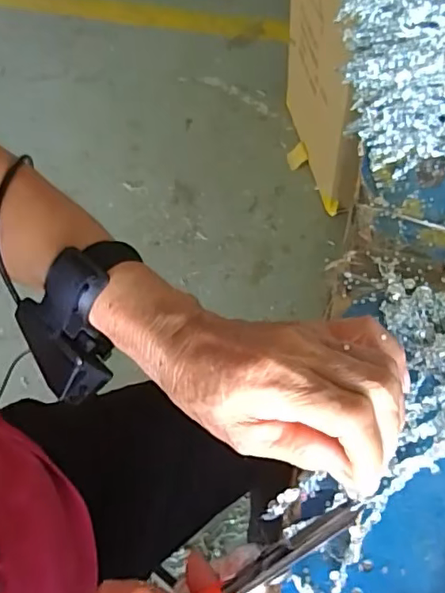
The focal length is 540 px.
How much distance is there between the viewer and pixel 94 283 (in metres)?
0.305

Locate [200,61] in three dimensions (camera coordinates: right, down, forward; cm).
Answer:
(-5.7, -66.1, 150.8)

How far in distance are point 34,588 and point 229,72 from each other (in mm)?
1414

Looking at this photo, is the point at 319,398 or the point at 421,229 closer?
the point at 319,398

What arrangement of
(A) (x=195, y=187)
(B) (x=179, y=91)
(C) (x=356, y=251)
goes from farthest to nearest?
(B) (x=179, y=91) → (A) (x=195, y=187) → (C) (x=356, y=251)

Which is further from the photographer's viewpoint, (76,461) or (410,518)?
(76,461)

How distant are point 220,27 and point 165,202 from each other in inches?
27.73

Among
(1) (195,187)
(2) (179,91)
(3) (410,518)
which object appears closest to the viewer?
(3) (410,518)

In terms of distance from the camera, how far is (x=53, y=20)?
1.704 m

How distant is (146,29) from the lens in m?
1.676

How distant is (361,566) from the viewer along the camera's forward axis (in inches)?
11.16

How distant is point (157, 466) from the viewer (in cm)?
53.4

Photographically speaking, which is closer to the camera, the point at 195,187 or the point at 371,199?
the point at 371,199

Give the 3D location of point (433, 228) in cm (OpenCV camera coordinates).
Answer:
(15.0, -4.9, 36.7)

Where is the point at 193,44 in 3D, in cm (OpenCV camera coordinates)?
(-7.7, -71.2, 151.9)

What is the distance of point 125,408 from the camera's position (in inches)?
21.94

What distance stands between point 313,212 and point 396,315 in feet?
2.944

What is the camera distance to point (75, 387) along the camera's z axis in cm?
32.9

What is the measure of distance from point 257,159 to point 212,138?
0.130 metres

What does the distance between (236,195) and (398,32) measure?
0.876 m

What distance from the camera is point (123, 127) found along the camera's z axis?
53.71 inches

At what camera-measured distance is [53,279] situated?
1.027 ft

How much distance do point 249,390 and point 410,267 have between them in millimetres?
177
